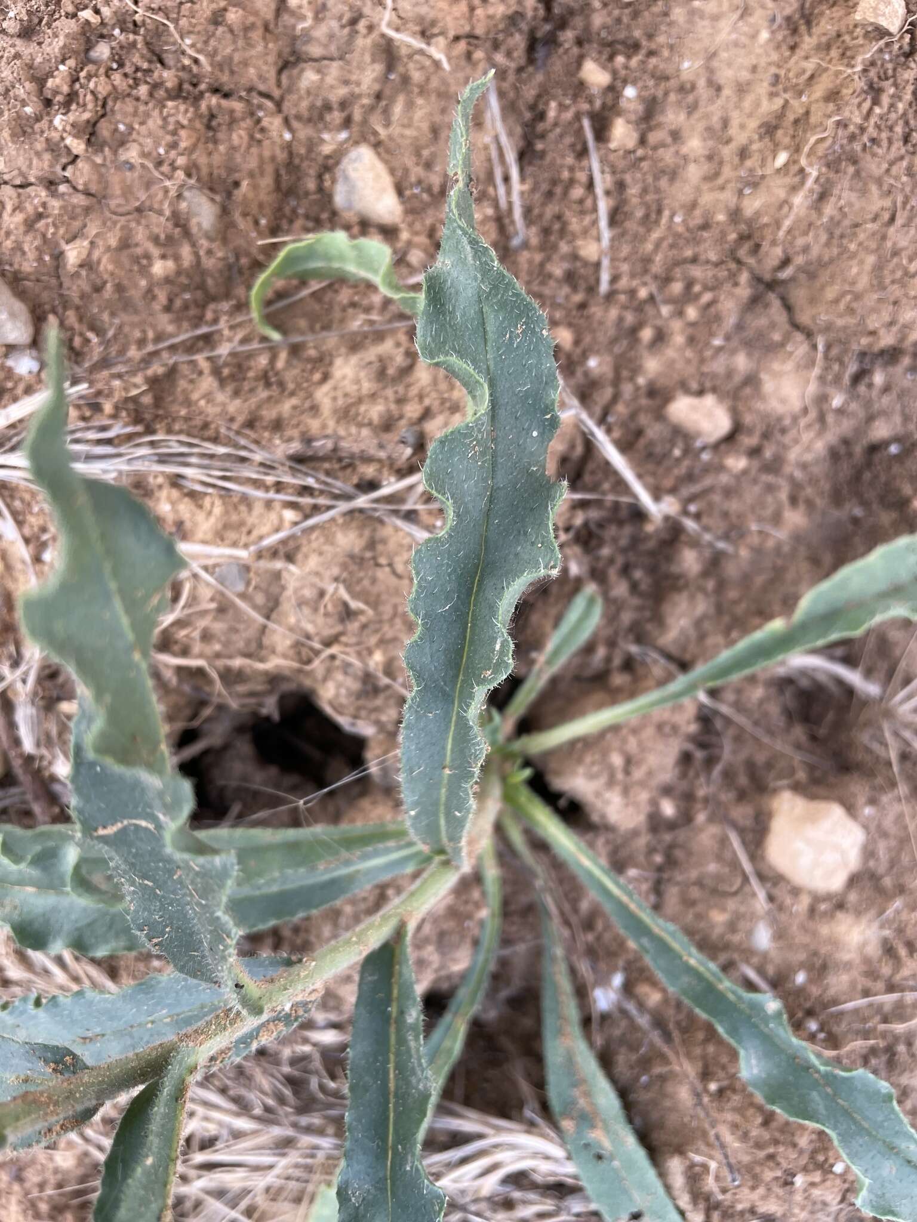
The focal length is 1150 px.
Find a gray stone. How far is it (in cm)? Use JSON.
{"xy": [367, 188], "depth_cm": 22.6}
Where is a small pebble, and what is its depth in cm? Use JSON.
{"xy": [813, 842], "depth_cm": 24.2}
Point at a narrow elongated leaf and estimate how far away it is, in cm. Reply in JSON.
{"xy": [474, 510], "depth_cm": 16.1}
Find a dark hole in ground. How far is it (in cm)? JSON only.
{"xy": [267, 759], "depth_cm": 26.2}
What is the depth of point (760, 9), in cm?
22.2
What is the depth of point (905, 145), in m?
0.221
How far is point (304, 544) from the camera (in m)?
0.230
